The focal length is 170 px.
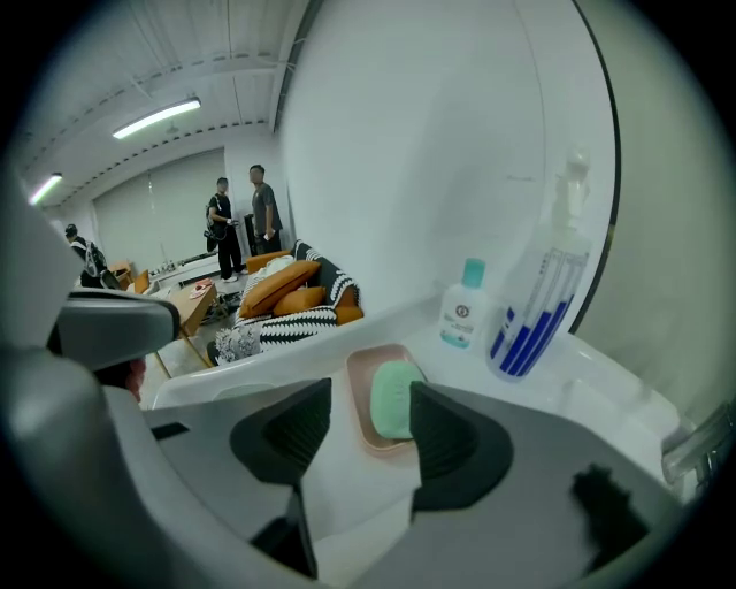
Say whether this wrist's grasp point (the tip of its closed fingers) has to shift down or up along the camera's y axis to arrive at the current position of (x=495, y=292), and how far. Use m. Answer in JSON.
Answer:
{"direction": "up", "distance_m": 0.057}

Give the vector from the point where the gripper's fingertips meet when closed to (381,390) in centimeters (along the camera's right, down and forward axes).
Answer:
(1.8, 4.4, 5.7)

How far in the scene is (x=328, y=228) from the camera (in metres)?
0.920

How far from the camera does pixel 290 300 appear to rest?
2.821 ft

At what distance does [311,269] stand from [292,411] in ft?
3.278

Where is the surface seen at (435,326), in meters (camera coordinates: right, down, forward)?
(0.108, 0.051, 0.275)

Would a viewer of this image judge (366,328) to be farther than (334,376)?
Yes

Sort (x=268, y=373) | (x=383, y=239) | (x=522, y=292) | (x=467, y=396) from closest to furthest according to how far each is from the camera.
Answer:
(x=467, y=396), (x=268, y=373), (x=522, y=292), (x=383, y=239)

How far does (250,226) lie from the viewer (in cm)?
255.3

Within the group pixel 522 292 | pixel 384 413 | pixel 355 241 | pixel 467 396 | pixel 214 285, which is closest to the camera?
pixel 467 396

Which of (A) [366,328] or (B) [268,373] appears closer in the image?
(B) [268,373]

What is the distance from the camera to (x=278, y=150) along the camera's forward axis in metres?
2.417

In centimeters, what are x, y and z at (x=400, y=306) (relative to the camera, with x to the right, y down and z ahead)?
(5.1, 1.9, 28.7)

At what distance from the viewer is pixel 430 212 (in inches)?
13.01

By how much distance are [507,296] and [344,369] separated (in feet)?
0.899

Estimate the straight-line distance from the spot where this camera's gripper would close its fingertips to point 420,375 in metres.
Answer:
0.099

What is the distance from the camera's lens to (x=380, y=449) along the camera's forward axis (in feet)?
0.393

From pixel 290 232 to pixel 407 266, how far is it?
2773mm

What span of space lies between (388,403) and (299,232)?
2.038 m

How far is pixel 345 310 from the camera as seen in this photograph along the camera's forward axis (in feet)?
2.474

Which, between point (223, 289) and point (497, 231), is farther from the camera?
point (223, 289)

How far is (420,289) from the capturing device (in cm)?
42.1

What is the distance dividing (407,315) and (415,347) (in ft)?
0.189

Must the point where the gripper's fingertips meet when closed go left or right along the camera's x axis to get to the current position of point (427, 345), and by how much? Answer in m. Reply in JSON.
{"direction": "right", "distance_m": 0.091}

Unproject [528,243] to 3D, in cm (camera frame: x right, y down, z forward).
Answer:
(22.7, -7.5, 19.2)

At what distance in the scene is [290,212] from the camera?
7.186 feet

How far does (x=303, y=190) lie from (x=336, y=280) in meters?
1.014
